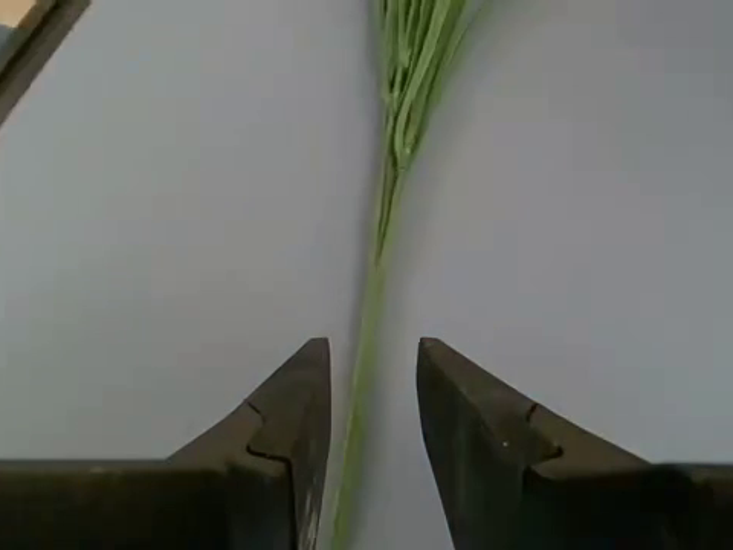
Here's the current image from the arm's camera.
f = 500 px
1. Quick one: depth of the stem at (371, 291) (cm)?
Its depth is about 13.9 centimeters.
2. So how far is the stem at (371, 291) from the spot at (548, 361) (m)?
That's roughly 0.051 meters.
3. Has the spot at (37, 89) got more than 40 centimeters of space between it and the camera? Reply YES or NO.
NO
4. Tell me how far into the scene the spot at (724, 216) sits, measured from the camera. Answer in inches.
6.1 inches or so.
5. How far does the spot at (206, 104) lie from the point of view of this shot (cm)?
I'd say 15.6 centimeters.
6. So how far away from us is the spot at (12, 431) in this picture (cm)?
Roughly 11.9 centimeters from the viewpoint.
